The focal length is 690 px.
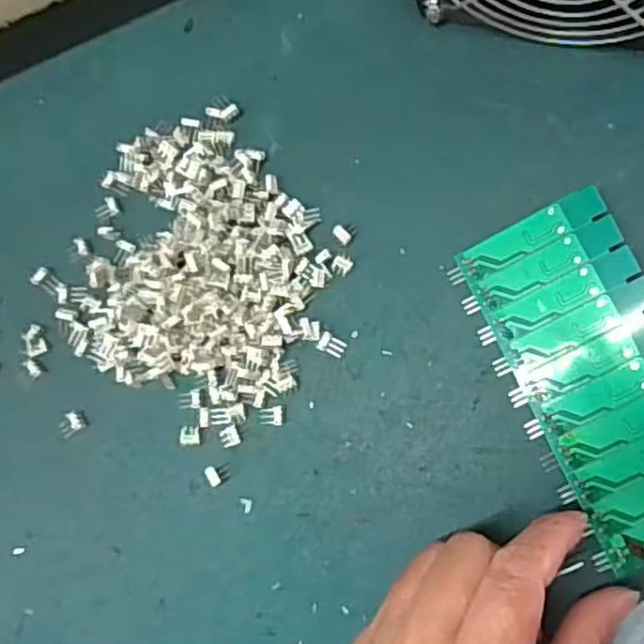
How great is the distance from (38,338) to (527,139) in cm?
22.4

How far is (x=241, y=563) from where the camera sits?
287 millimetres

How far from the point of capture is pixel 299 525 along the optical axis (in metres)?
0.284

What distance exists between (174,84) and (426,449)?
19.5 cm

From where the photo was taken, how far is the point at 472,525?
0.870ft

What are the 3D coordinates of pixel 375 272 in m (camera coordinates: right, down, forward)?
(0.024, -0.021, 0.291)

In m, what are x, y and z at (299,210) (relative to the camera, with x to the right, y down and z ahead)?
(-0.007, -0.047, 0.299)

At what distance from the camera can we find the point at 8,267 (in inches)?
13.03

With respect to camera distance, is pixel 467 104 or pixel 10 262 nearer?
pixel 467 104

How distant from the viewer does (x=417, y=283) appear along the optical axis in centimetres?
28.6

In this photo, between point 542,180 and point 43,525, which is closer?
point 542,180

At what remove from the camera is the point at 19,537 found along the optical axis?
312 mm

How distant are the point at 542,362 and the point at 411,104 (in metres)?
0.128

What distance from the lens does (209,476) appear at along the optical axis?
0.291 meters

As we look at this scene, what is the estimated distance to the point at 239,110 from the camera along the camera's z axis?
1.038 ft

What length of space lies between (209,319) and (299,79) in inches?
4.53

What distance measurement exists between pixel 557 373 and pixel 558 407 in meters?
0.014

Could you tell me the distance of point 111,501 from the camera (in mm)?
305

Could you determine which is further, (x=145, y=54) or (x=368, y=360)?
(x=145, y=54)

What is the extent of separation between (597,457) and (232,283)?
0.530 ft

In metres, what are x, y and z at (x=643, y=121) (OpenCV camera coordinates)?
(0.136, -0.086, 0.269)
